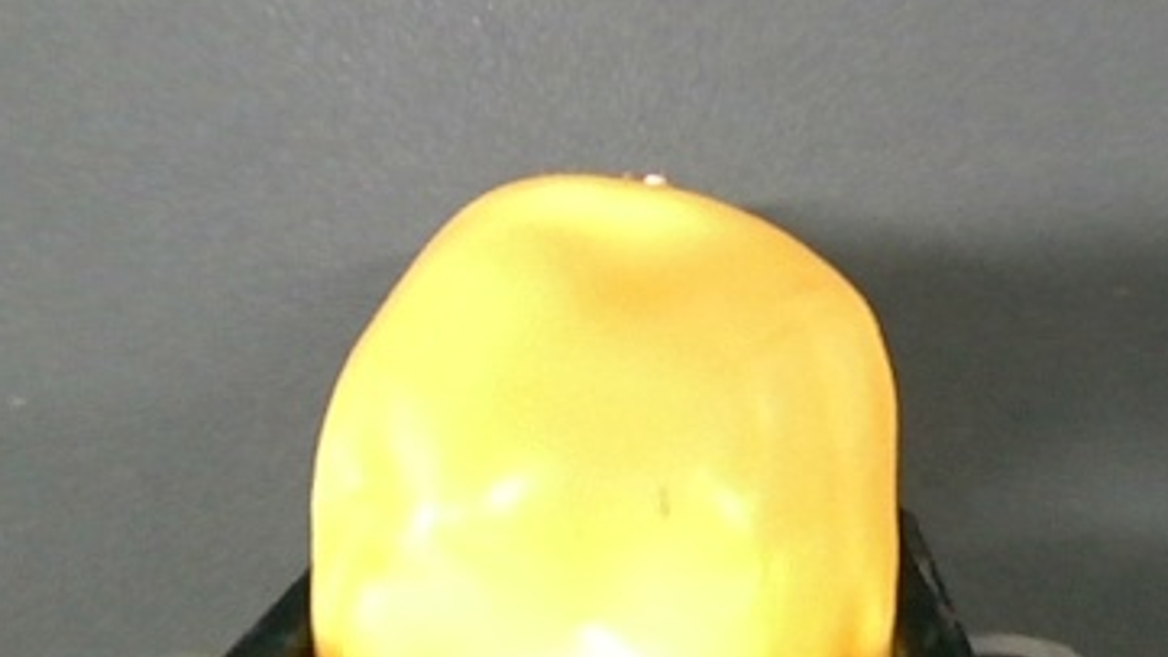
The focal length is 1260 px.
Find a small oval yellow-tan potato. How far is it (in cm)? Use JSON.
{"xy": [609, 558], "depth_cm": 11.9}
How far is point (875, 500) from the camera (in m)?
0.132
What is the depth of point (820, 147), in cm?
18.6
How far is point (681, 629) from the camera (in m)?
0.118
